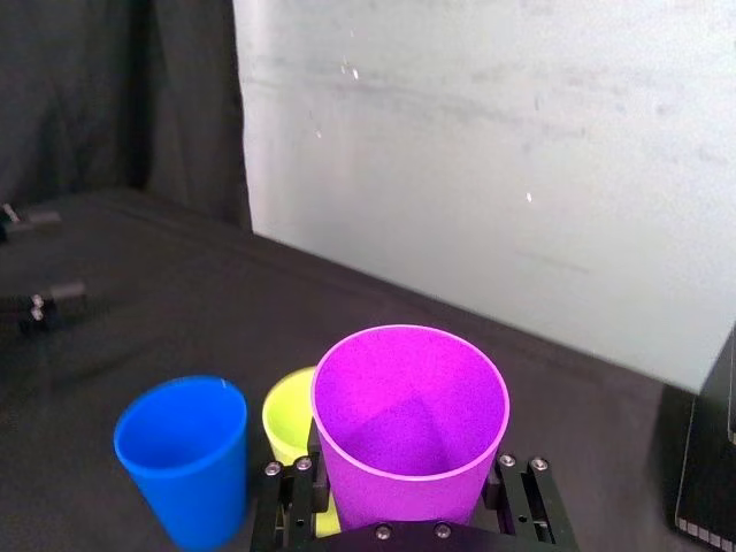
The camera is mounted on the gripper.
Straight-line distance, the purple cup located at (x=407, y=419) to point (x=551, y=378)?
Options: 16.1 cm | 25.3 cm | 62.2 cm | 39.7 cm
25.3 cm

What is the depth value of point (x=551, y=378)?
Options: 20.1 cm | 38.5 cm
38.5 cm

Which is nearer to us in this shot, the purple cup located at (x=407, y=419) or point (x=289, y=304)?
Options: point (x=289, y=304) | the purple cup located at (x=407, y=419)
the purple cup located at (x=407, y=419)

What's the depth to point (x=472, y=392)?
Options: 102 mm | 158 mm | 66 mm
158 mm

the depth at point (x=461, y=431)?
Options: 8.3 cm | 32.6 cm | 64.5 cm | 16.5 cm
16.5 cm

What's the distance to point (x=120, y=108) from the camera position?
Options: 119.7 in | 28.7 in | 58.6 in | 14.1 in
28.7 in

